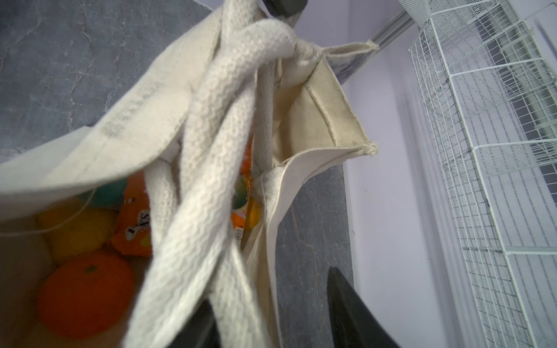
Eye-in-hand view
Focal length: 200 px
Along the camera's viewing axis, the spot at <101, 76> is 30.9 cm out.
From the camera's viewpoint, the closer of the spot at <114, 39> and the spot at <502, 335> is the spot at <502, 335>.
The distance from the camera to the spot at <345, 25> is 56.3 cm.
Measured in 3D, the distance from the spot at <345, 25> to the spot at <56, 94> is 64.8 cm.
